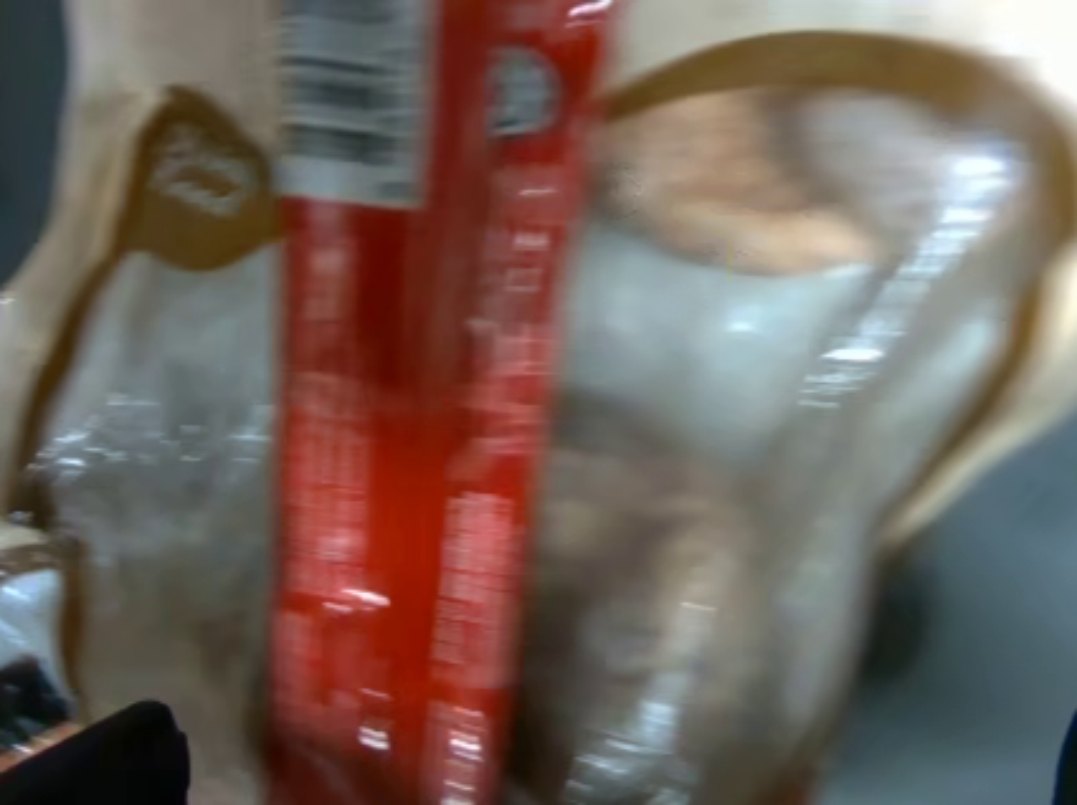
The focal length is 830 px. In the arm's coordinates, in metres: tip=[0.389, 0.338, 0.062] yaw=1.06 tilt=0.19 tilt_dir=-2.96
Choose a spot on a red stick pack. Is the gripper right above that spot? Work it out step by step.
Red stick pack: pixel (434, 87)
Where the gripper would land: (602, 736)
Error right in the image ≈ -0.015 m
Error up in the image ≈ 0.070 m
Image right, in the arm's axes = (cos(yaw), sin(yaw)) = (cos(1.06), sin(1.06)) = (0.489, 0.872)
Image up, in the arm's axes = (-sin(yaw), cos(yaw)) = (-0.872, 0.489)
Move = error right × image right + error up × image up = -0.015 × (0.489, 0.872) + 0.070 × (-0.872, 0.489) = (-0.068, 0.021) m
Goal = tip + move = (0.389, 0.338) + (-0.068, 0.021) = (0.321, 0.359) m
Length of the move = √((-0.068)² + 0.021²) = 0.071 m
Lined up (within 0.02 m)? 0.071 ≥ 0.02, so no
